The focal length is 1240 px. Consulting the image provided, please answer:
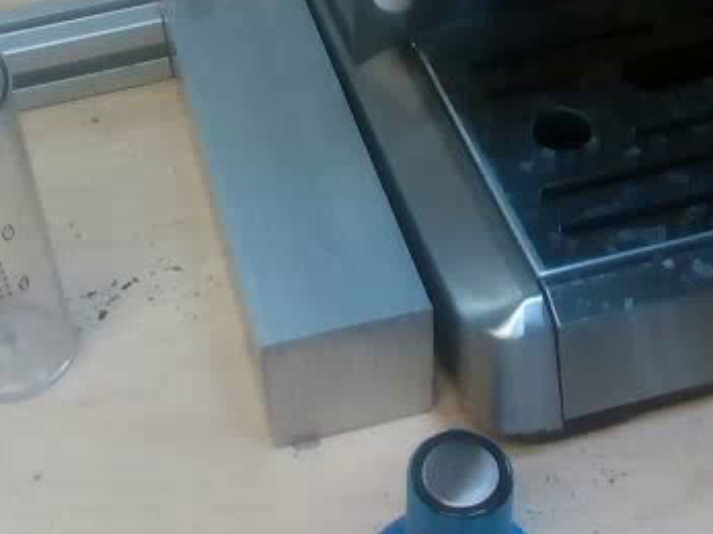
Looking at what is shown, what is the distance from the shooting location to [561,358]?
348mm

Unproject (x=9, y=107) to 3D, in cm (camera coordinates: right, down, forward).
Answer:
(-9.2, -4.2, 32.7)

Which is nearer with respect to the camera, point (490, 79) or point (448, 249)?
point (448, 249)

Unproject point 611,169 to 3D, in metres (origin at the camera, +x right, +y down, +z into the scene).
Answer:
(0.075, -0.029, 0.373)

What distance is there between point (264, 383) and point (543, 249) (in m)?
0.088

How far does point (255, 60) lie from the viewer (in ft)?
1.377

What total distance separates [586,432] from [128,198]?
7.31 inches

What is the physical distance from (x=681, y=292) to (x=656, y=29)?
0.108 m

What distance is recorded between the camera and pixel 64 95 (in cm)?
48.9

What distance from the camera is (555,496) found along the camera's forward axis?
0.366 metres

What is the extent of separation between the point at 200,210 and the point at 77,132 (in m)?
0.068

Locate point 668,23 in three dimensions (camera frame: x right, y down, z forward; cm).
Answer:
(10.2, -8.0, 41.6)

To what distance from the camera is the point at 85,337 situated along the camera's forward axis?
412mm

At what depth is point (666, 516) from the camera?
0.361 m

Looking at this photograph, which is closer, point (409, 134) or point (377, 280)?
point (377, 280)

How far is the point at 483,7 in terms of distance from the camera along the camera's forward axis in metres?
0.417

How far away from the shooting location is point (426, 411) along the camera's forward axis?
38.5 centimetres

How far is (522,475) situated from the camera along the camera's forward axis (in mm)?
371

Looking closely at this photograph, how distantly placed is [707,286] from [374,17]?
13.8cm

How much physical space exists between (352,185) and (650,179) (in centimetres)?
8.7
